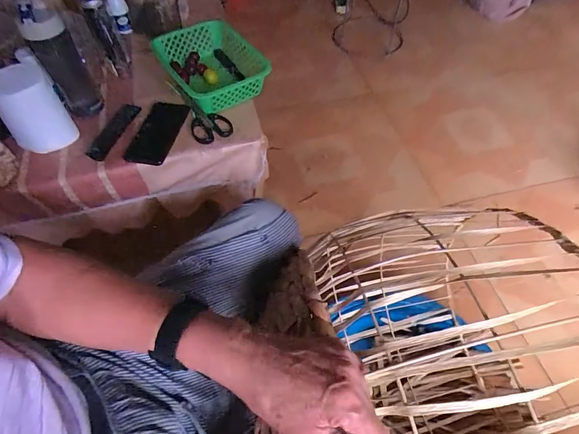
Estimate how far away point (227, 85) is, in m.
0.720
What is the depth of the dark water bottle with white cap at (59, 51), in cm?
63.0
